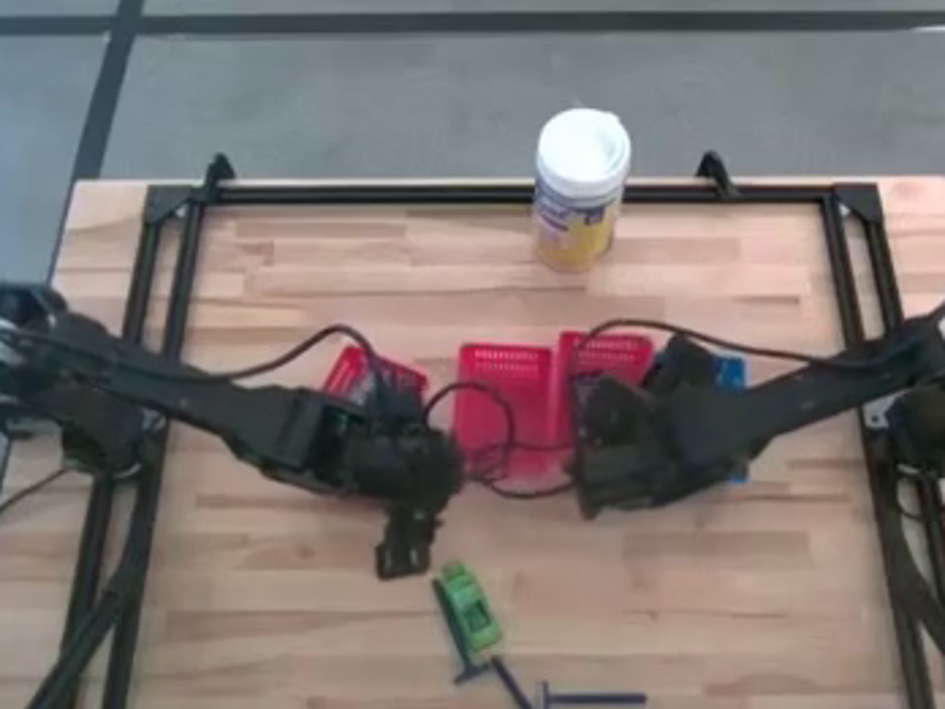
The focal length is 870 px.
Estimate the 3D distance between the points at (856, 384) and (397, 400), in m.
0.439
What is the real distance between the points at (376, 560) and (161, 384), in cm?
28.2
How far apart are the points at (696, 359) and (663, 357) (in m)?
0.032
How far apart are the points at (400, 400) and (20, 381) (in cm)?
35.1
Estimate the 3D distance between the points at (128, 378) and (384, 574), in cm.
30.9
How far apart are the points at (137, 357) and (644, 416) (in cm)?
42.6
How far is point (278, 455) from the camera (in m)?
0.699
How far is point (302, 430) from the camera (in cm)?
71.3
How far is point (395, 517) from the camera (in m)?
0.848
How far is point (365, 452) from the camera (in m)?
0.735
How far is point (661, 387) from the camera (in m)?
0.886
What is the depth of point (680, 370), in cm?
87.1
